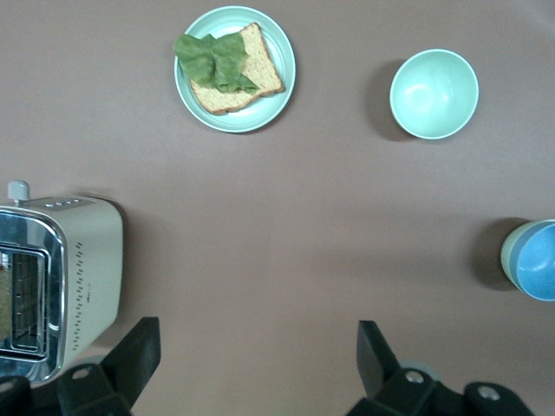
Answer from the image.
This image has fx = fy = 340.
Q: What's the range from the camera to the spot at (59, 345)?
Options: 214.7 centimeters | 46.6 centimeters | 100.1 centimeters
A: 46.6 centimeters
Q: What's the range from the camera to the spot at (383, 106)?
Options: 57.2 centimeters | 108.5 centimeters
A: 57.2 centimeters
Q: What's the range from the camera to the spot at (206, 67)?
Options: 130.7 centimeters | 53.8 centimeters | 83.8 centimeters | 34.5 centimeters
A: 53.8 centimeters
